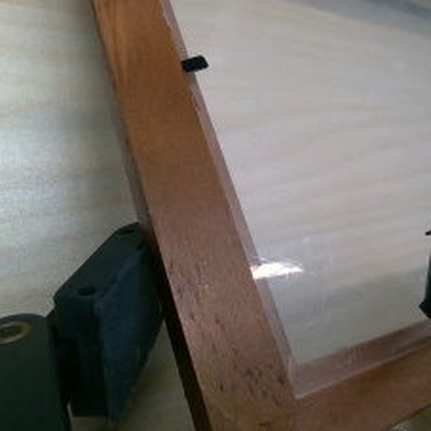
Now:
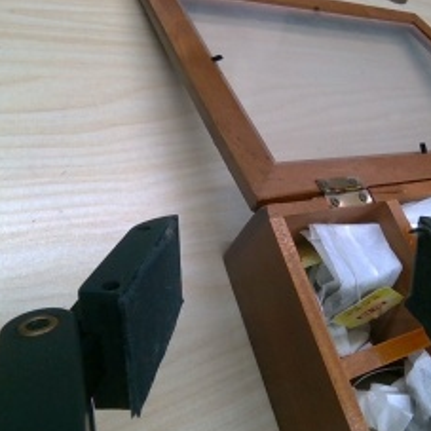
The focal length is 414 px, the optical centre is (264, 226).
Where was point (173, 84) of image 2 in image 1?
[107, 93]
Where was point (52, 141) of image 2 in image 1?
out of view
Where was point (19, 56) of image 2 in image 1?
out of view
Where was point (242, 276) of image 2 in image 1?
out of view
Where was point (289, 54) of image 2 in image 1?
[318, 45]
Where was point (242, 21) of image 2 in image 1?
out of view
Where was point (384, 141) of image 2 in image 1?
out of view
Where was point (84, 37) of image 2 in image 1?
out of view
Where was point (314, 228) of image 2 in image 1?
out of view
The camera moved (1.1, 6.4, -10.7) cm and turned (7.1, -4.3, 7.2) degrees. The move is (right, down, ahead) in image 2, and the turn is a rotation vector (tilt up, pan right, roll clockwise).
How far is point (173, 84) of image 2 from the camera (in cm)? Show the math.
In image 1: (107, 93)
Lens distortion: small
Without the rotation = (107, 93) rotated by (-7.1, 4.3, -7.2) degrees = (134, 168)
Parallax in y = 168 − 84 = 84 px
Pixels from centre = 168 − 226 = -58 px
Depth = (focal length × move down − pixels from centre × move ahead) / parallax = (414 × 6.4 − (-58) × (-10.7)) / 84 = (2649.6 − 620.6) / 84 = 2029 / 84 = 24.2 cm
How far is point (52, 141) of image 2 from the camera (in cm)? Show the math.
In image 1: out of view, so can't triangulate
Depth by eye ≈ 19.1 cm
